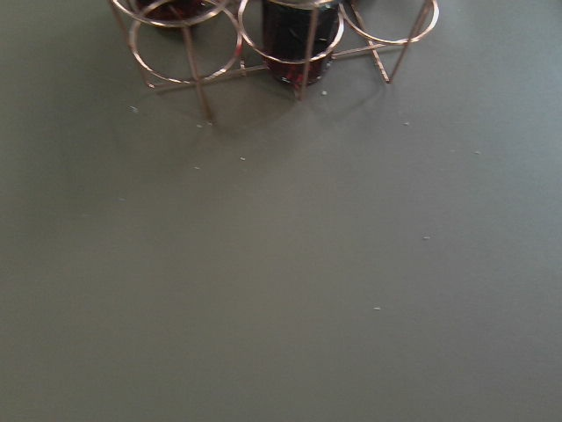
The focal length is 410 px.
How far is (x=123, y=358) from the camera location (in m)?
0.310

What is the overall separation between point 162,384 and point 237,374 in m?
0.056

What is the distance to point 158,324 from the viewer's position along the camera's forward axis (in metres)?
0.319

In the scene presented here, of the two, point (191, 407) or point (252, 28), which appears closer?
point (191, 407)

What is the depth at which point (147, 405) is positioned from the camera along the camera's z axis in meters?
0.300

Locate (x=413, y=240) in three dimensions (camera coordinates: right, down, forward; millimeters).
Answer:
(112, 23, 348)

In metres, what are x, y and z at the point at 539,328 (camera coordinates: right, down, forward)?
(0.207, 0.092, 0.326)

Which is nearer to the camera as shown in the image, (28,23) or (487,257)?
(487,257)

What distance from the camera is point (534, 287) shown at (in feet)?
1.105

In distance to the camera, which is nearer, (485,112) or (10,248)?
(10,248)

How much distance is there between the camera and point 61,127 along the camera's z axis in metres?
0.376

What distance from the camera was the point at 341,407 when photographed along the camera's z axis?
304mm

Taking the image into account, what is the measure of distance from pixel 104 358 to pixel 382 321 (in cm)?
21.6

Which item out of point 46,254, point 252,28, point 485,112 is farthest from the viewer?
point 252,28

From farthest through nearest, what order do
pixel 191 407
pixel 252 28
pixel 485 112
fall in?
pixel 252 28 → pixel 485 112 → pixel 191 407

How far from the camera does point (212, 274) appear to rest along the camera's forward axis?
333 millimetres

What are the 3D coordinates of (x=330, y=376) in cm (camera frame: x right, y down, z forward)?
(3.7, 12.4, 31.1)

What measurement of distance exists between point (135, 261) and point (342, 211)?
7.04 inches

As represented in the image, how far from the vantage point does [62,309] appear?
32.1cm

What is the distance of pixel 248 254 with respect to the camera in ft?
1.114

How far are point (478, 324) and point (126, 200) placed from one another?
0.308 metres

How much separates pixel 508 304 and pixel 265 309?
0.649 feet

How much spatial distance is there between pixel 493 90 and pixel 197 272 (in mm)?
332
